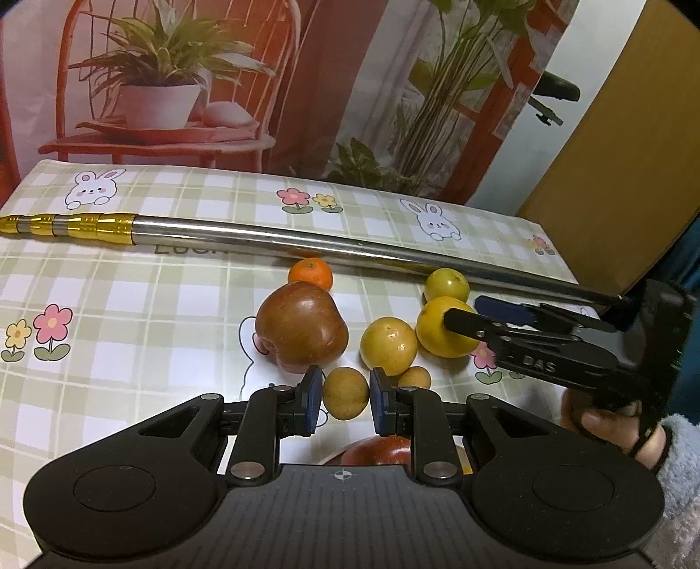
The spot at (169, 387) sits 20.7 centimeters from the camera.
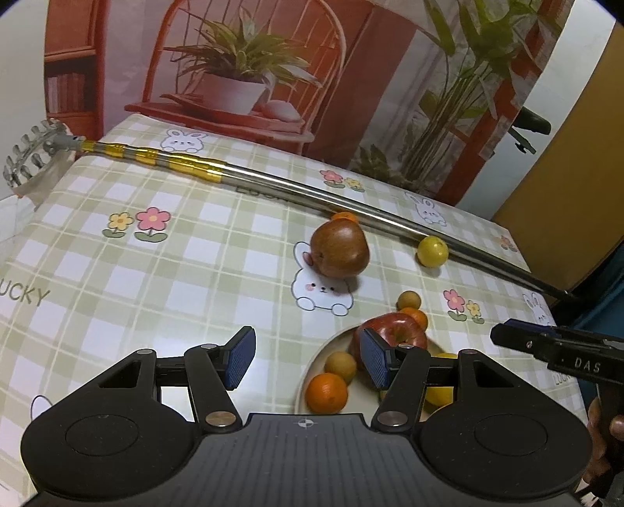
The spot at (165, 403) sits 19.3 centimeters from the camera.
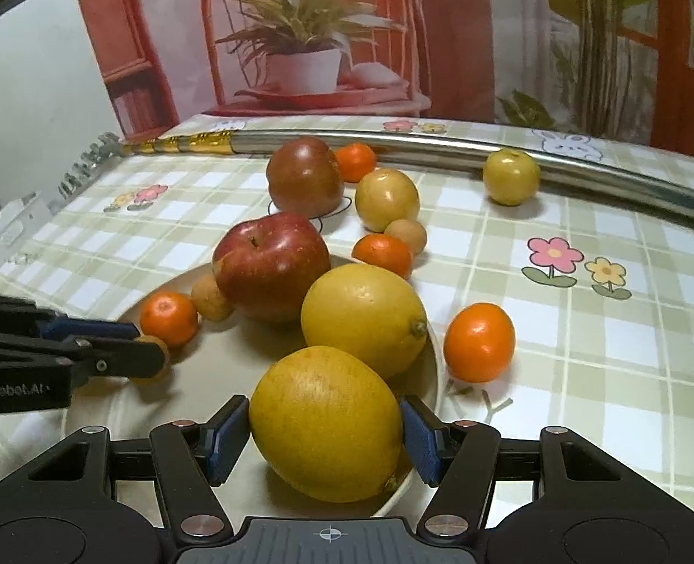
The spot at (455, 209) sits 32.2 centimeters from the camera.
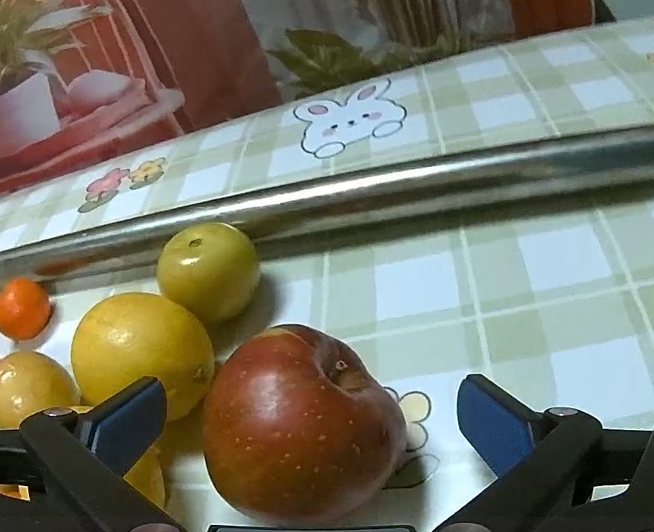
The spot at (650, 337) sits 17.1 centimeters from the camera.
